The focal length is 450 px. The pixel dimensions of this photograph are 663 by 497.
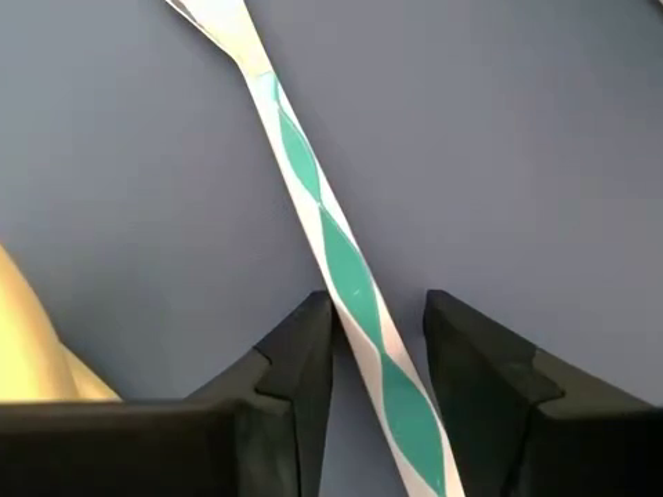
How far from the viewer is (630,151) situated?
0.339 feet

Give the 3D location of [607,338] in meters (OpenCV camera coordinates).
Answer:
(0.064, 0.021, 0.103)

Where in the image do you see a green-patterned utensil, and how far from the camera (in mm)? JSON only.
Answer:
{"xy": [337, 262], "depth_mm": 103}

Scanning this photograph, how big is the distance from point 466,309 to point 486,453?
0.03 metres

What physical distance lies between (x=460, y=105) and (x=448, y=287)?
0.140 ft

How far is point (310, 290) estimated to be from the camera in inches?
4.11

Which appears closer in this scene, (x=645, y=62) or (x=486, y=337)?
(x=486, y=337)

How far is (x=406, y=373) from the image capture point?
102mm

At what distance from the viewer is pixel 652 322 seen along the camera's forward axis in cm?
10.3

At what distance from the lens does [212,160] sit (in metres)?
0.10

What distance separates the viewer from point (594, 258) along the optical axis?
103mm

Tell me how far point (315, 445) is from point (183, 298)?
0.05 m

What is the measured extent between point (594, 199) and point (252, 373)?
87 millimetres

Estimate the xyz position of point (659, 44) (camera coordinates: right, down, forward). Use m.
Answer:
(0.077, -0.048, 0.103)

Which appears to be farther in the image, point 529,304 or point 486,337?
point 529,304

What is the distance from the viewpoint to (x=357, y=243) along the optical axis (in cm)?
10.4

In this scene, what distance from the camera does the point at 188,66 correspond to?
0.10m
